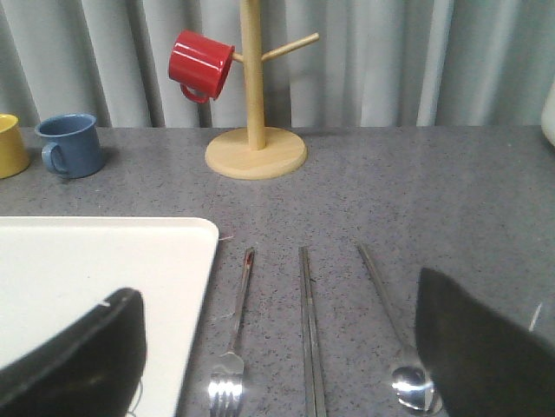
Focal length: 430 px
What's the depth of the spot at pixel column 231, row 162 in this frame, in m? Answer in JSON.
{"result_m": 0.594}
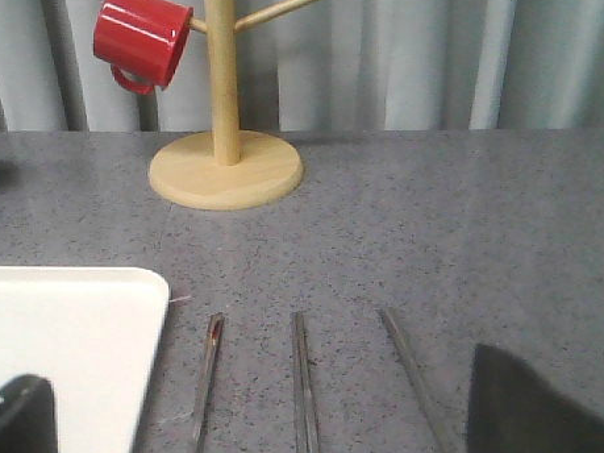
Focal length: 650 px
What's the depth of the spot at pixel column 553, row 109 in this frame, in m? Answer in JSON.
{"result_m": 0.730}
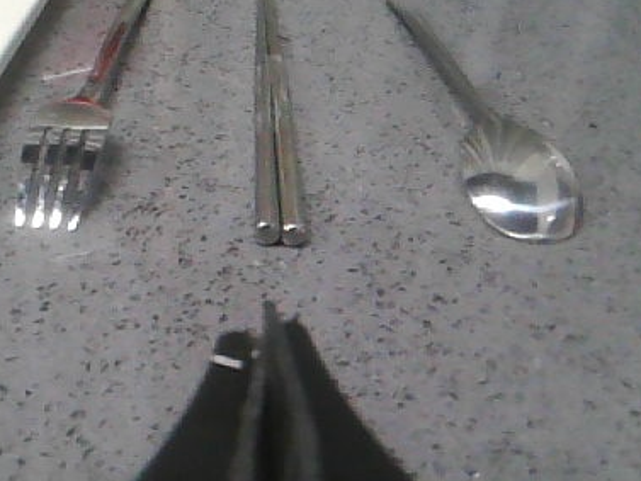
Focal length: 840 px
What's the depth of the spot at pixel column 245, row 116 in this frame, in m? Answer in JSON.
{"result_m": 0.292}
